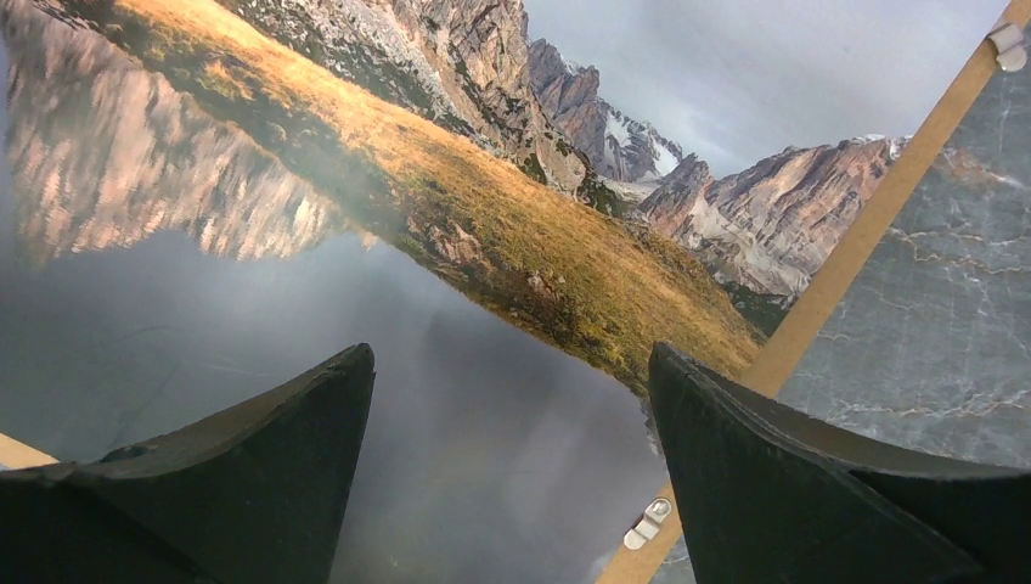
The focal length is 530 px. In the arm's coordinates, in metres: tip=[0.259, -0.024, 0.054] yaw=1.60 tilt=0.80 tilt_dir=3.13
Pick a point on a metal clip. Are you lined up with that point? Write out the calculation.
Metal clip: at (1007, 35)
Going straight down, the gripper lands at: (506, 336)
Offset right in the image: about 0.151 m
Offset up in the image: about 0.094 m
Image right, in the arm's axes = (cos(yaw), sin(yaw)) = (cos(1.60), sin(1.60)) = (-0.029, 1.000)
Image up, in the arm's axes = (-sin(yaw), cos(yaw)) = (-1.000, -0.029)
Move = offset right * image right + offset up * image up = 0.151 * (-0.029, 1.000) + 0.094 * (-1.000, -0.029) = (-0.098, 0.148) m
Goal = tip + move = (0.259, -0.024) + (-0.098, 0.148) = (0.161, 0.124) m
Length of the move = sqrt((-0.098)^2 + 0.148^2) = 0.178 m
Lined up (within 0.02 m)? 0.178 >= 0.02, so no
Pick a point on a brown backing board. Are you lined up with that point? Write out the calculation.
Brown backing board: at (929, 140)
Going straight down, the gripper lands at: (506, 336)
Offset right in the image: about 0.135 m
Offset up in the image: about 0.064 m
Image right, in the arm's axes = (cos(yaw), sin(yaw)) = (cos(1.60), sin(1.60)) = (-0.029, 1.000)
Image up, in the arm's axes = (-sin(yaw), cos(yaw)) = (-1.000, -0.029)
Move = offset right * image right + offset up * image up = 0.135 * (-0.029, 1.000) + 0.064 * (-1.000, -0.029) = (-0.068, 0.133) m
Goal = tip + move = (0.259, -0.024) + (-0.068, 0.133) = (0.191, 0.109) m
Length of the move = sqrt((-0.068)^2 + 0.133^2) = 0.149 m
Lined up (within 0.02 m)? 0.149 >= 0.02, so no
